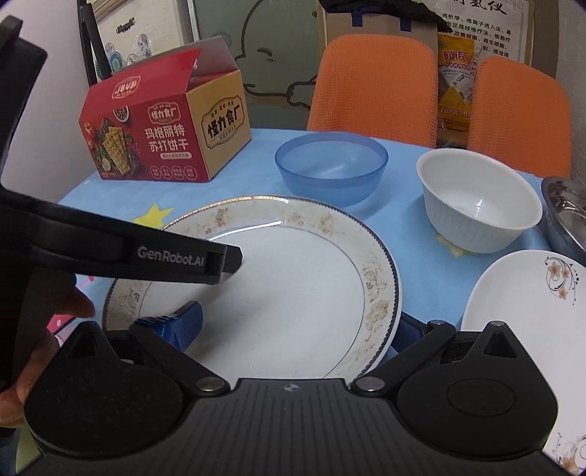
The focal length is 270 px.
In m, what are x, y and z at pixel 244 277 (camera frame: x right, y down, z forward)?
(-0.030, 0.025, 0.169)

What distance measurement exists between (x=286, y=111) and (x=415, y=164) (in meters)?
1.27

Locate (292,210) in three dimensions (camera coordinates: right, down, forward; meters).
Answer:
(0.000, -0.019, 0.192)

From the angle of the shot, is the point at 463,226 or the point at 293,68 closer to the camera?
the point at 463,226

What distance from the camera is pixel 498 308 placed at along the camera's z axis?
5.28 inches

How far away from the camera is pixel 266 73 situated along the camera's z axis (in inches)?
50.06

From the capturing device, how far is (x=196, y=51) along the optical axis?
0.23 m

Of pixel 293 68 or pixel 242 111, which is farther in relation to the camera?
pixel 293 68

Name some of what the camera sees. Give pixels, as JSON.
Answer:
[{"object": "small white flowered plate", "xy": [531, 311]}]

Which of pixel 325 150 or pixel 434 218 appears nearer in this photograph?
pixel 434 218

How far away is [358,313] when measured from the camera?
13.7 centimetres

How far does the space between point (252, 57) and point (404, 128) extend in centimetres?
103.3

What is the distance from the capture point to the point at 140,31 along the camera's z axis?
129.2cm

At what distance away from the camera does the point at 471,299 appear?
0.411 feet

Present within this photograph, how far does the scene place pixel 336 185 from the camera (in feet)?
0.66

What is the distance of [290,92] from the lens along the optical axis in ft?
4.29

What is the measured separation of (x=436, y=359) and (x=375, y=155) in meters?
0.21

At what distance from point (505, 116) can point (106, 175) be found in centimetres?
93.9
